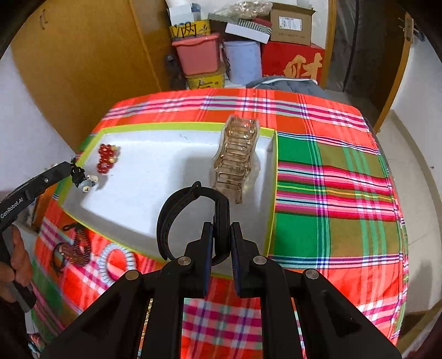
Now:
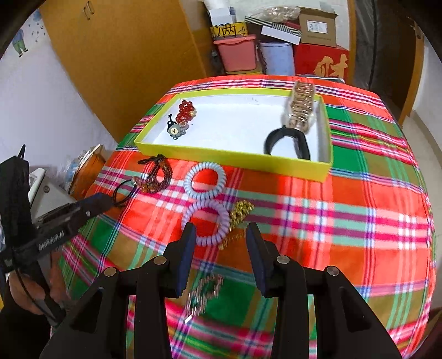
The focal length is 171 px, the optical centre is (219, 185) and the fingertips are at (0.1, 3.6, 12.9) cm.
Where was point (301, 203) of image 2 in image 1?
[220, 308]
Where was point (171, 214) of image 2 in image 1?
[95, 294]
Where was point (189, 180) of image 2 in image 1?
[104, 259]
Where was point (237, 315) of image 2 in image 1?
out of view
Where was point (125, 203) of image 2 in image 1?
[62, 270]
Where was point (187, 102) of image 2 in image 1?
[106, 146]
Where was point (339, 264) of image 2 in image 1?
out of view
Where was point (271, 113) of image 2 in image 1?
[202, 154]
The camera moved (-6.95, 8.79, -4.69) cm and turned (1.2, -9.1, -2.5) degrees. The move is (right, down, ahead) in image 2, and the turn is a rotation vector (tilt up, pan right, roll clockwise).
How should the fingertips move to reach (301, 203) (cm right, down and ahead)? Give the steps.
In image 1: (220, 308)
Lens distortion: too large to triangulate
Estimated depth ≈ 16.0 cm
Right of the camera ≈ 8.4 cm
Down from the camera ≈ 1.8 cm
From the fingertips = (right, down, depth) − fingertips = (8.4, 1.8, 16.0) − (0.1, 3.6, 12.9) = (8.3, -1.8, 3.1) cm
Between the fingers? no
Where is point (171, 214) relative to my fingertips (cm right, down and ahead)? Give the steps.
In image 1: (95, 294)
Lens distortion: too large to triangulate
Estimated depth ≈ 18.9 cm
Right of the camera ≈ -5.6 cm
Down from the camera ≈ 3.3 cm
From the fingertips = (right, down, depth) − fingertips = (-5.6, 3.3, 18.9) − (0.1, 3.6, 12.9) = (-5.7, -0.3, 6.0) cm
Between the fingers? no
